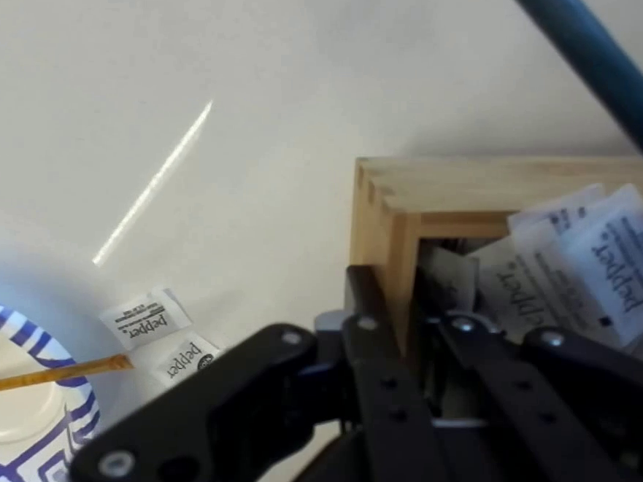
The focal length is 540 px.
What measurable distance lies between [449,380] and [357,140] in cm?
13.3

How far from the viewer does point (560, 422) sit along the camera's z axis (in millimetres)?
90

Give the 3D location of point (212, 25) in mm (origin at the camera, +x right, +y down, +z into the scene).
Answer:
(-41, -82, 201)

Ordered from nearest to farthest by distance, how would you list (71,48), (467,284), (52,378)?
1. (467,284)
2. (71,48)
3. (52,378)

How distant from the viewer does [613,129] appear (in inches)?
9.38

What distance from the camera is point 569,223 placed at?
13.7cm

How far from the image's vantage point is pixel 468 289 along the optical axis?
147 mm

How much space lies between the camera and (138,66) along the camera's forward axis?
0.673 feet

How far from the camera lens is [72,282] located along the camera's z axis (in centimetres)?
24.7

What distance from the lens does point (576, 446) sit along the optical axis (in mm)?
82

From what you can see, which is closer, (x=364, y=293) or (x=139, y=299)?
(x=364, y=293)

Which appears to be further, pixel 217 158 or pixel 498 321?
pixel 217 158

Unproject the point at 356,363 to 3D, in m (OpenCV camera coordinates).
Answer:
(0.007, 0.024, 0.106)

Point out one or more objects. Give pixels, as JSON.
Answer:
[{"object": "cable", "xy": [630, 100]}]

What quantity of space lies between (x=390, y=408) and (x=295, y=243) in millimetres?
162

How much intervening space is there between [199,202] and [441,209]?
0.417 ft

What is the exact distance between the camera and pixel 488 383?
3.91 inches

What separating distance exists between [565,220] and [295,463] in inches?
3.46
